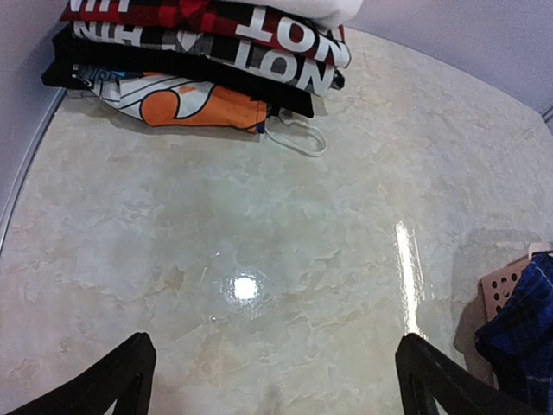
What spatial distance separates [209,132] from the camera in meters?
0.299

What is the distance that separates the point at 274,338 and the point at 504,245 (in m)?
0.348

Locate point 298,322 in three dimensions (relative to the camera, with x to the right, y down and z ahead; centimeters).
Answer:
(2.0, 10.0, 23.4)

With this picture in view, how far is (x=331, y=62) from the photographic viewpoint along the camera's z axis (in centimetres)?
24.1

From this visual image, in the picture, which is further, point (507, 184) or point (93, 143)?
point (507, 184)

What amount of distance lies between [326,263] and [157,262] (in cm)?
14.9

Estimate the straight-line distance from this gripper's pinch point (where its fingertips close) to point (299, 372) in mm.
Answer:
150

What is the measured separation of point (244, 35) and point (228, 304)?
22.5 centimetres

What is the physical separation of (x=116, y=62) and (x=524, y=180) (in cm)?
65.5

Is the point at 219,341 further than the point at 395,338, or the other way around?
the point at 395,338

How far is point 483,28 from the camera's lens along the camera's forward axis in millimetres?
449

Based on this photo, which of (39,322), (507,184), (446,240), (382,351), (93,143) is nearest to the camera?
(39,322)

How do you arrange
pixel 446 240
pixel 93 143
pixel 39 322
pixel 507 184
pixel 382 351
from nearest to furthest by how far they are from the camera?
pixel 39 322 → pixel 382 351 → pixel 93 143 → pixel 446 240 → pixel 507 184

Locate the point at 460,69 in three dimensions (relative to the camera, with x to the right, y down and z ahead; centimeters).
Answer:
(44.8, -32.2, 56.3)

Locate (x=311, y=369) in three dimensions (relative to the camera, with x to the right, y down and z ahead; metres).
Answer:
(0.031, 0.138, 0.216)

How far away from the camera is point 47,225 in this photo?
8.55 inches

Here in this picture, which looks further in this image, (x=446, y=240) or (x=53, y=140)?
(x=446, y=240)

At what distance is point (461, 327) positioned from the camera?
0.853ft

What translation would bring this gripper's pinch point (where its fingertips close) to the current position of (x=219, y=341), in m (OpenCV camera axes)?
(-0.044, 0.058, 0.120)

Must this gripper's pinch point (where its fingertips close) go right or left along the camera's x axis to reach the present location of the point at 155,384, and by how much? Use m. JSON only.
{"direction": "left", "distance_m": 0.092}

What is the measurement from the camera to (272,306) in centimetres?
23.5

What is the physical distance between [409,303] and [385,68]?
37.5cm

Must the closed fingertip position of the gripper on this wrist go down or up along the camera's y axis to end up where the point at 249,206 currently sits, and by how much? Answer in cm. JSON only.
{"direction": "up", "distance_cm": 5.0}

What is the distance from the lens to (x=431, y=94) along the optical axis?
17.31 inches

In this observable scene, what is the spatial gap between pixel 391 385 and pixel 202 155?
28.8cm

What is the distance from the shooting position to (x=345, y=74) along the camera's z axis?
1.309 ft

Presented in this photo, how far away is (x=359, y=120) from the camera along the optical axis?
35.9 cm
